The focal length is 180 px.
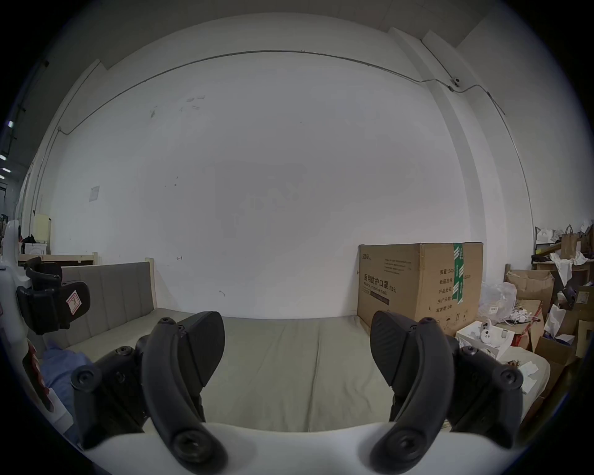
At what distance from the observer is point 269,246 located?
1122 mm

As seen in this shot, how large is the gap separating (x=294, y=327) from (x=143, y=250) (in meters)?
1.27

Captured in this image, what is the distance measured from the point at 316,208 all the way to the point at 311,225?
0.12m

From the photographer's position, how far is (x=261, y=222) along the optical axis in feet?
3.69

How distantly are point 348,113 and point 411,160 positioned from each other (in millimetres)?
666

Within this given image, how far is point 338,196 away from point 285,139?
0.58 m

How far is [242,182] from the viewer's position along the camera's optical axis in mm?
1130

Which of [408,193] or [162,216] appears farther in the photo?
[408,193]

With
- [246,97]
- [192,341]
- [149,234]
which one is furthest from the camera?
[246,97]

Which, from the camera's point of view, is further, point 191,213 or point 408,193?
point 408,193

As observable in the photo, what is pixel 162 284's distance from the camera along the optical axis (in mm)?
1035

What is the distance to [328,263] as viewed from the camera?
1144 millimetres

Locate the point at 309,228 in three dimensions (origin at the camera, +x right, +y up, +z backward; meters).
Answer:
(0.080, 0.058, -1.147)

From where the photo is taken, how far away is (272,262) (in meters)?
1.12

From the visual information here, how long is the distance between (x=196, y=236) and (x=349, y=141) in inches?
52.14

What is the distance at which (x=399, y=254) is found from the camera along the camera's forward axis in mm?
692

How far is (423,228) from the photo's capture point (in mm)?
1188

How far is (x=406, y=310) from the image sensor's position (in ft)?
1.97

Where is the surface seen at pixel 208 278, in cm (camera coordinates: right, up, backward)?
(-59.4, -27.7, -107.3)

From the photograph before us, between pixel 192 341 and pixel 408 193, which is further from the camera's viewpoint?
pixel 408 193

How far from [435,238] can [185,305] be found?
6.690ft

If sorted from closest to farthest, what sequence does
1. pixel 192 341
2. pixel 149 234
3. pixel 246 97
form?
pixel 192 341, pixel 149 234, pixel 246 97

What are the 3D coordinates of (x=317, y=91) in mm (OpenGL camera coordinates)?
(181, 1306, -1205)
